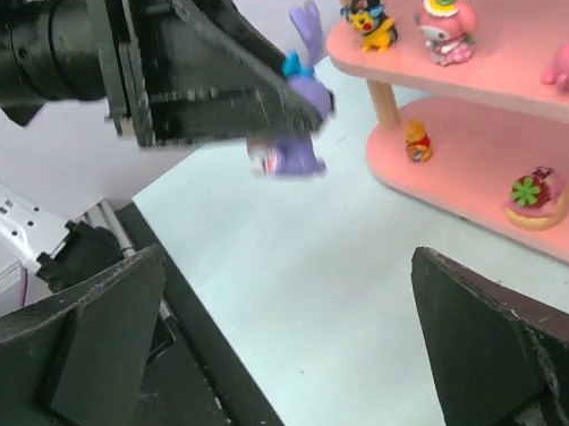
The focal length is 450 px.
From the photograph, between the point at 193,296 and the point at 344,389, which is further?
the point at 193,296

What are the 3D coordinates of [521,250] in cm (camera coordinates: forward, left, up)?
(44.1, -23.9, -3.8)

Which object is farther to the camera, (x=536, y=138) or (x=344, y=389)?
(x=536, y=138)

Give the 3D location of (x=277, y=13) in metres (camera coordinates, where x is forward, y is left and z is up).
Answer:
(0.849, 0.014, 0.387)

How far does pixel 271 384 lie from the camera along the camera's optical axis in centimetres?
45.3

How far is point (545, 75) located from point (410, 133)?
0.217 m

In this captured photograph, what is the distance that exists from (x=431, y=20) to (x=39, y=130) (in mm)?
648

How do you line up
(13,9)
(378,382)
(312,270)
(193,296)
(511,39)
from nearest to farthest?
1. (13,9)
2. (511,39)
3. (378,382)
4. (312,270)
5. (193,296)

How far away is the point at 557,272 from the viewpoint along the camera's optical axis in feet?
1.355

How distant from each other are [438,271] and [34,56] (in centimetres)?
22.4

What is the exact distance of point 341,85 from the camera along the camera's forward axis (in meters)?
0.790

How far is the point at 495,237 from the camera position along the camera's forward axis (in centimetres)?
46.4

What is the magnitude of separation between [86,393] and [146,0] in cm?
17.0

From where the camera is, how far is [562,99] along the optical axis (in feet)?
0.971

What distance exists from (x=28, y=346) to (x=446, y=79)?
364mm

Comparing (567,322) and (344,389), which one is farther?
(344,389)

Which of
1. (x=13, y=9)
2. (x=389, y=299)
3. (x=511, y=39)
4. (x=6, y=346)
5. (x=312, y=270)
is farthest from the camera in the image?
(x=312, y=270)

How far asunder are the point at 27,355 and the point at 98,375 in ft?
0.095

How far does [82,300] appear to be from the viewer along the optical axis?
0.097 meters

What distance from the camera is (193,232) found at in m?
0.671

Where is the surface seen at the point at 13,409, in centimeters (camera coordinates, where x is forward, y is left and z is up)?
(7.0, 4.3, -3.1)

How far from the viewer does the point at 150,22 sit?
0.659 ft

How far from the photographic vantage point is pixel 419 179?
0.524 meters
